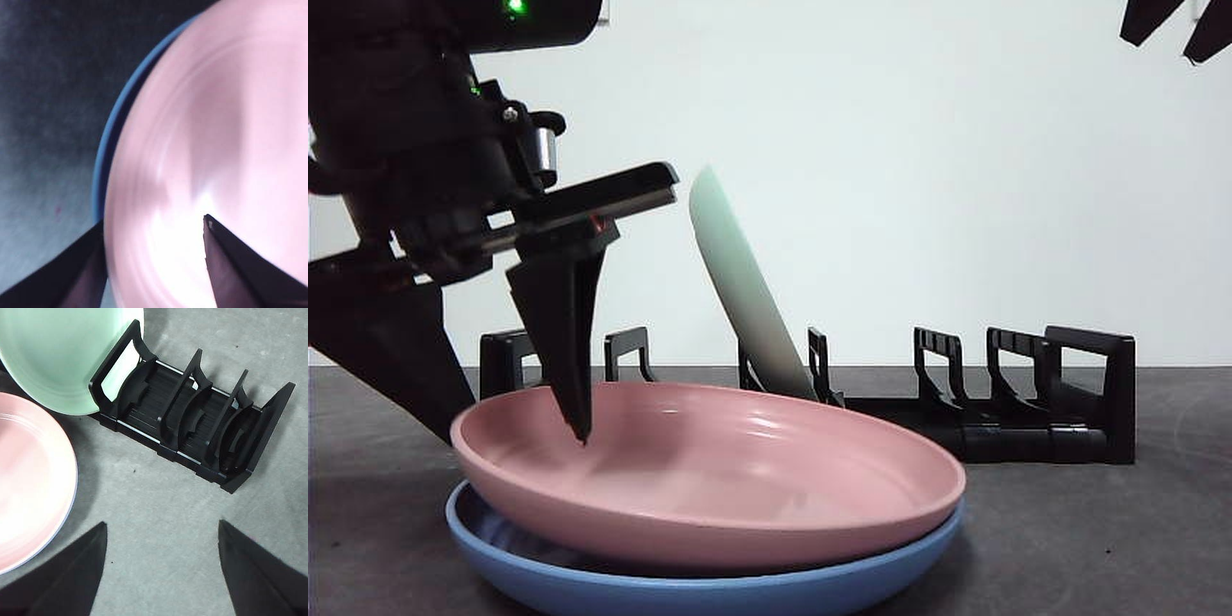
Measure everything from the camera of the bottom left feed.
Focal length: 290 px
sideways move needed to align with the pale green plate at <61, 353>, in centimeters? 11.1 cm to the left
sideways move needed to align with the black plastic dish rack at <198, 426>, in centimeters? 4.2 cm to the right
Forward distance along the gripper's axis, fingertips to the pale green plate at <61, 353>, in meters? 0.239 m
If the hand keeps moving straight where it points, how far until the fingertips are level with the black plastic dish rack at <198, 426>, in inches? 8.8 in
